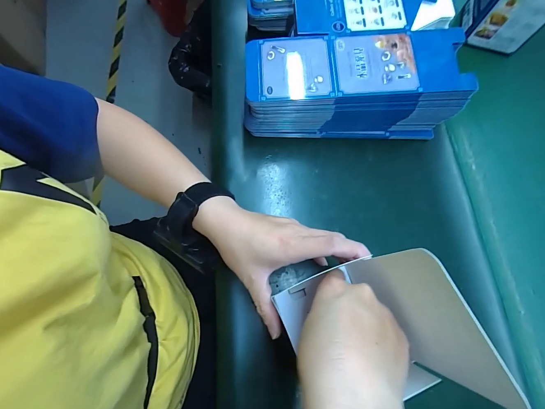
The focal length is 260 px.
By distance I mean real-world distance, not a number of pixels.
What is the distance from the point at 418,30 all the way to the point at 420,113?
8.9cm

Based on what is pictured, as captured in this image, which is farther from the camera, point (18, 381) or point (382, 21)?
point (382, 21)

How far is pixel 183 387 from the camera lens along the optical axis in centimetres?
33.5

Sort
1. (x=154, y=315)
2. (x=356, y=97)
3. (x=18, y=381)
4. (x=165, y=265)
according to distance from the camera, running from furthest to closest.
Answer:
(x=165, y=265) > (x=154, y=315) > (x=356, y=97) > (x=18, y=381)

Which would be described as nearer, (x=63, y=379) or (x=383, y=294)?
(x=63, y=379)

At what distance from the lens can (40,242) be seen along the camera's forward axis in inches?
6.54

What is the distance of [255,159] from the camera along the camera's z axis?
1.135 feet

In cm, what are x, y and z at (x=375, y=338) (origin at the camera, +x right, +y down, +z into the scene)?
(5.9, 7.7, 15.2)

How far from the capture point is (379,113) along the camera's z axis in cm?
30.4

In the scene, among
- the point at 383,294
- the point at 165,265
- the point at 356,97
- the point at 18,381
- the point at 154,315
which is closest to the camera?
the point at 18,381

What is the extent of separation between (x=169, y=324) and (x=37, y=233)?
0.662ft

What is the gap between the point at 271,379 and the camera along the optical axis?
267 millimetres

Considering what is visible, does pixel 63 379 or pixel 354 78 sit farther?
pixel 354 78

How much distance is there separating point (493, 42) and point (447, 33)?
172 millimetres

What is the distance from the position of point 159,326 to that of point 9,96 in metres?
0.27

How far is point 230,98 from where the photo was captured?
1.264 feet

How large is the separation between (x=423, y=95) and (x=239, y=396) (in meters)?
0.37

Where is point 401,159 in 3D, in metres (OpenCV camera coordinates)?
(0.168, -0.059, 0.343)

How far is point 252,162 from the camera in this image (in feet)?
1.13

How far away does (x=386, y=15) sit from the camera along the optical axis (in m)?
0.30

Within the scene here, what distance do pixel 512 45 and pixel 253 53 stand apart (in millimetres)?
383

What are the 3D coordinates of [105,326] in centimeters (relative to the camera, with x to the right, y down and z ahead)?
(-13.7, 10.0, 21.6)

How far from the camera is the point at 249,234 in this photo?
22.9 cm
